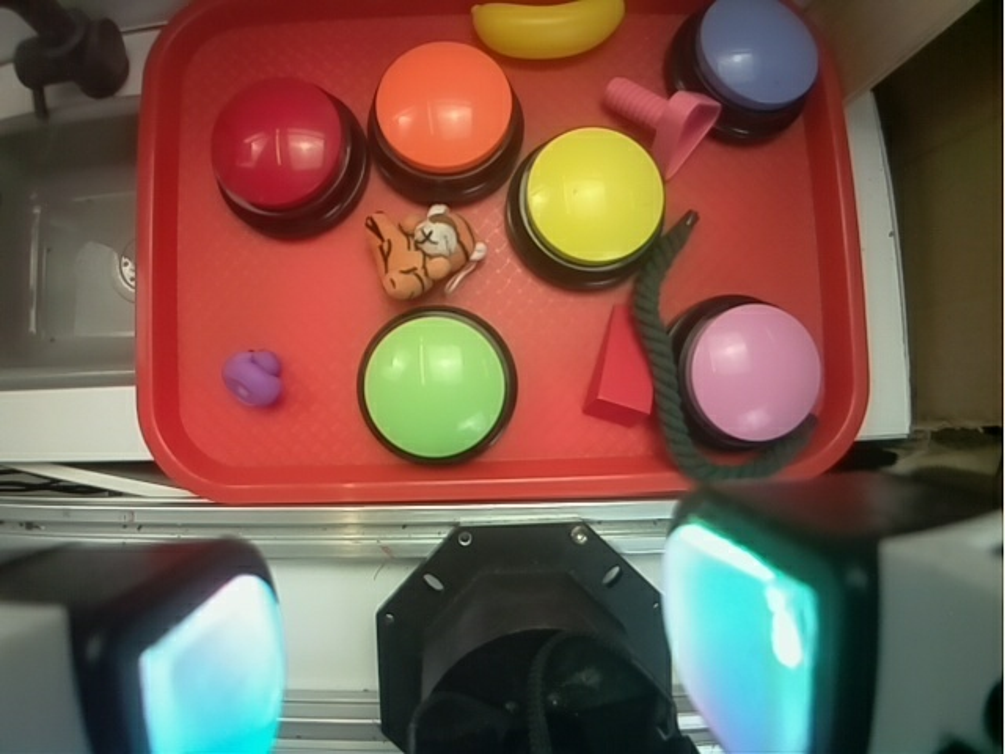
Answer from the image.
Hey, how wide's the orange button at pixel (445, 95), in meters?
0.069 meters
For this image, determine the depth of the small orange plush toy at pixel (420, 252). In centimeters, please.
26.4 centimeters
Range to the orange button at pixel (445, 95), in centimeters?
25.7 centimeters
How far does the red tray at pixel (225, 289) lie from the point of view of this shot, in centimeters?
28.8 centimeters
